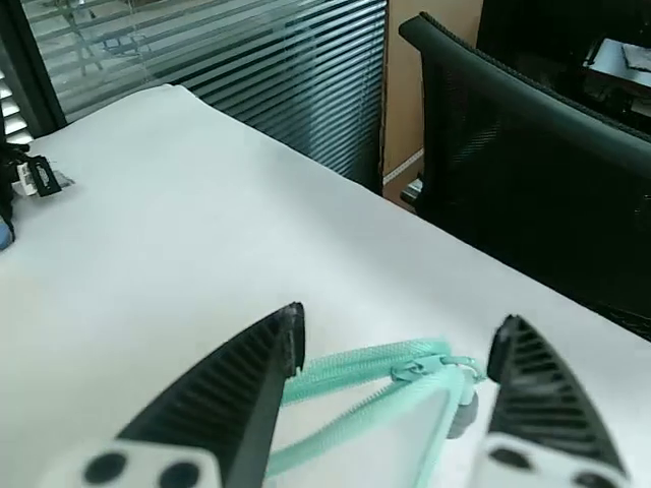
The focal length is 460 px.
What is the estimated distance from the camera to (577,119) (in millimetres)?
405

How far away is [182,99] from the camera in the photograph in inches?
29.05

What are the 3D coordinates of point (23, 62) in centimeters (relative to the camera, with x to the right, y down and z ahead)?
(-39.8, -23.3, 58.5)

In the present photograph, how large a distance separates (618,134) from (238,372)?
0.405 meters

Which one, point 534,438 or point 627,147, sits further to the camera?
point 627,147

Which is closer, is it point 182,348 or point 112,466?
point 112,466

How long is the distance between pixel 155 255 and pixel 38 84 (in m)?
0.316

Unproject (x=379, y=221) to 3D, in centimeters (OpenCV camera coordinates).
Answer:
(5.6, -2.9, 57.5)

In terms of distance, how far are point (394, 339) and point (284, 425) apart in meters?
0.137

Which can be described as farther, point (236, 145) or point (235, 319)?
point (236, 145)

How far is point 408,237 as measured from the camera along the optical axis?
0.558m

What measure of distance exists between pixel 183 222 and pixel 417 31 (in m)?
0.344

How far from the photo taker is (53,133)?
25.82 inches

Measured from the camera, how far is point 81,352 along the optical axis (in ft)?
1.402

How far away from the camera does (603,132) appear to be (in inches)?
15.49

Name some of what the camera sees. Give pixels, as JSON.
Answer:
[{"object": "black mesh chair", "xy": [529, 153]}]

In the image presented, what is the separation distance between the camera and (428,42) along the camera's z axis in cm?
49.2

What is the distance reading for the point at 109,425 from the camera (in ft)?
1.255
